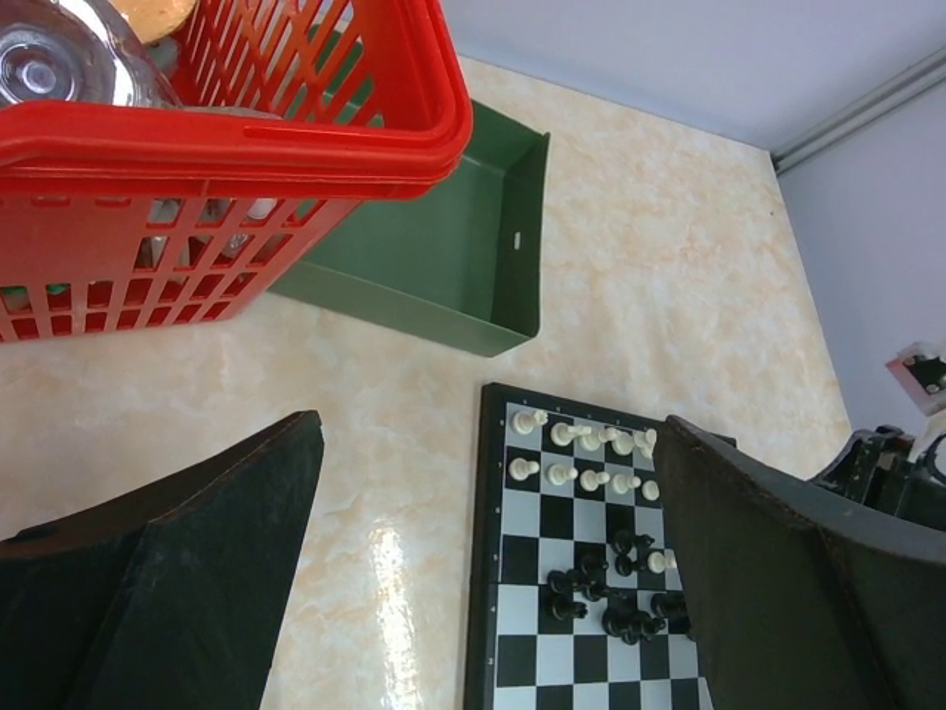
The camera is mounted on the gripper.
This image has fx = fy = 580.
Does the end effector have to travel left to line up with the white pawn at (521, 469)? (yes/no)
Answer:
no
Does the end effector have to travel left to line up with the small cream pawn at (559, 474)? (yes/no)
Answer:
no
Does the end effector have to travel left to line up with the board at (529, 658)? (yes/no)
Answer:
no
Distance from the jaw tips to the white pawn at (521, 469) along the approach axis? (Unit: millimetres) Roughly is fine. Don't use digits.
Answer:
one hundred twenty-seven millimetres
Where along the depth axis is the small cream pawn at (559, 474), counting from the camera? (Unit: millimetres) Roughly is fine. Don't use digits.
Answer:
four hundred thirty-nine millimetres
